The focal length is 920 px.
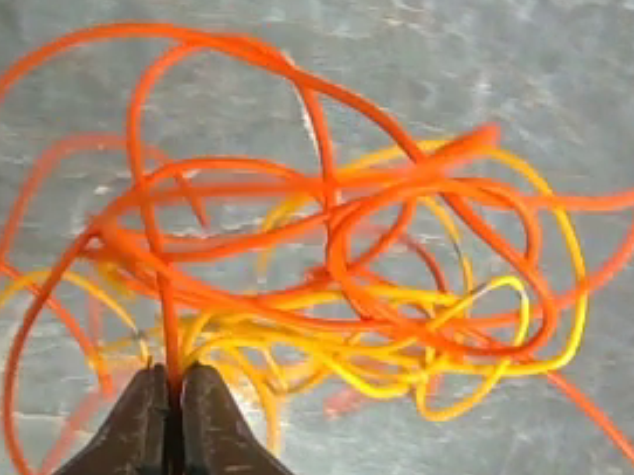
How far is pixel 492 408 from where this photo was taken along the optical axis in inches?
16.56

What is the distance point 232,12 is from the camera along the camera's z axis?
0.321 metres

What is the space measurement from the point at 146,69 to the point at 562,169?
213 millimetres

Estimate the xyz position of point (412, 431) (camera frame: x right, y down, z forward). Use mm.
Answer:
(39, 82, 392)

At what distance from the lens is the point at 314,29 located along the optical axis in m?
0.344

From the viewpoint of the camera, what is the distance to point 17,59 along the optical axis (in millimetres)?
276

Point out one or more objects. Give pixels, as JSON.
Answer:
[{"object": "cables", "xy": [291, 260]}]

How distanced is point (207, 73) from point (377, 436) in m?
0.165

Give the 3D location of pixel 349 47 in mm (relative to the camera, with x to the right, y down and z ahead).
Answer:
(11, -71, 354)

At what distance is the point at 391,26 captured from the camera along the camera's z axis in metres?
0.366

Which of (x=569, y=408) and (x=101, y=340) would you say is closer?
(x=101, y=340)

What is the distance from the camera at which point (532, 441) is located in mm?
440

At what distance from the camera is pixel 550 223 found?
0.432 m

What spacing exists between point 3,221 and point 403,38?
0.176m

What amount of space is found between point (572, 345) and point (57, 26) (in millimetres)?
281

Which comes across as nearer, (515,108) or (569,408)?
(515,108)

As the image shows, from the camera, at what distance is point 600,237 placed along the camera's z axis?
1.492 feet

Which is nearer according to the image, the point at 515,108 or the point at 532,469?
the point at 515,108
